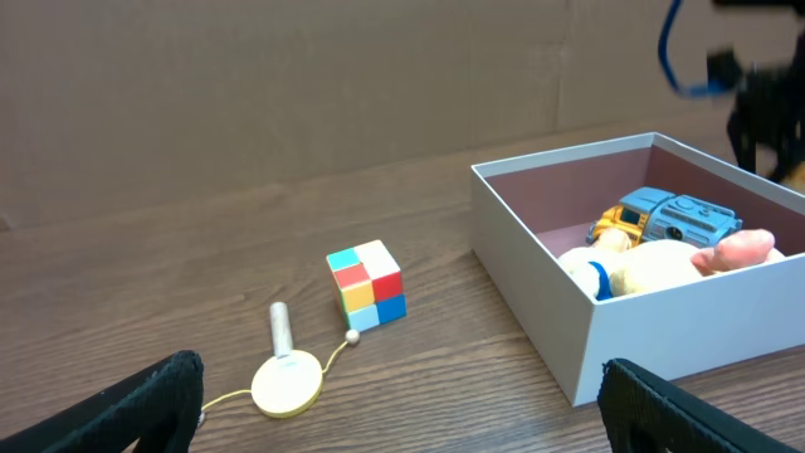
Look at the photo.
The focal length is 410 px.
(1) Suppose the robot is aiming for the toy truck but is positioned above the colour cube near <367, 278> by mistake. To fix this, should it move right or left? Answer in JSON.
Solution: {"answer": "right"}
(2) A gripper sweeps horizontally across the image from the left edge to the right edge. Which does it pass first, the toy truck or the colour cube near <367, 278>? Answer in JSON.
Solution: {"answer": "the colour cube"}
